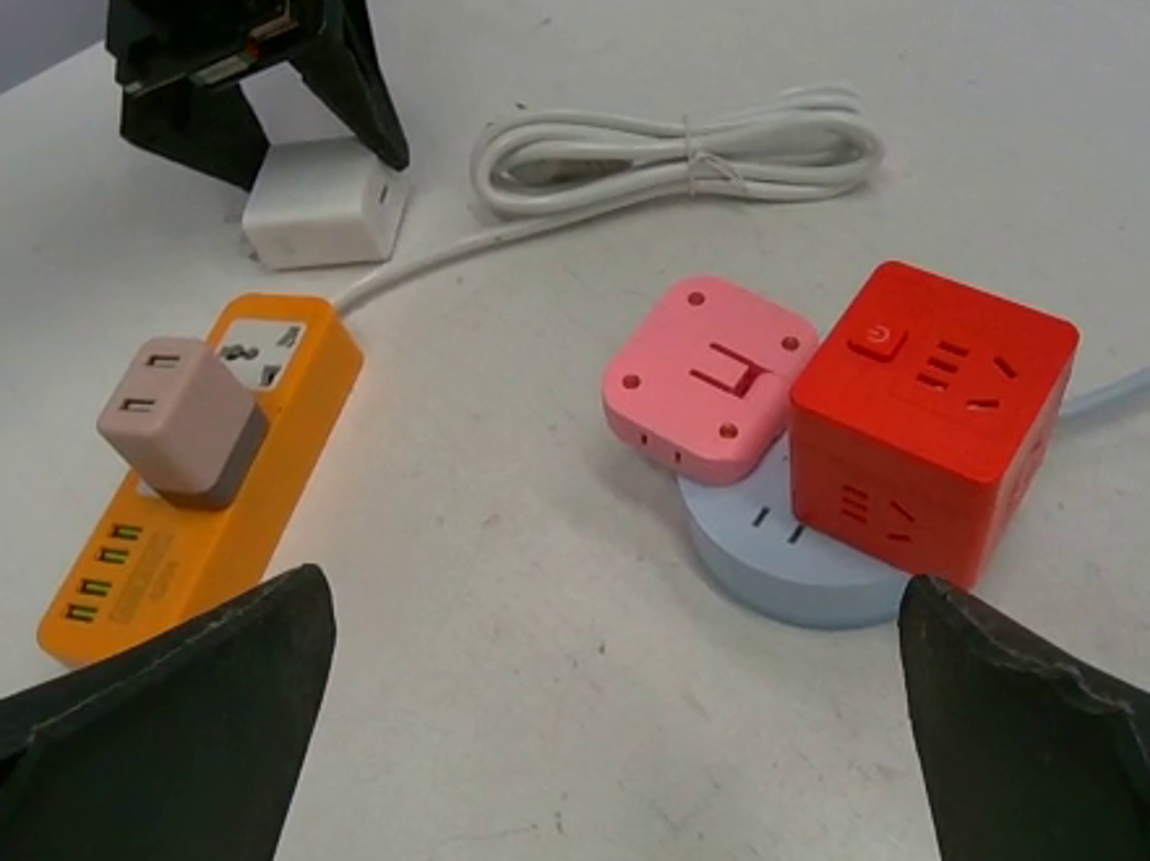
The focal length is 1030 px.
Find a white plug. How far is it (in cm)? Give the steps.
Location: (327, 207)
Edges: (247, 210), (405, 196)
Size in pixels = sqrt((405 - 247)^2 + (210 - 196)^2) = 159 px
Real size: about 6.8 cm
Depth = focal length * real size / size in pixels = 1030 * 6.8 / 159 = 44.1 cm
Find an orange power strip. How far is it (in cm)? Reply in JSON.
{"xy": [160, 562], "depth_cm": 34.1}
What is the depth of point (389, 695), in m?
0.336
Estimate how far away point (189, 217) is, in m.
0.494
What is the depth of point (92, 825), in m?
0.088
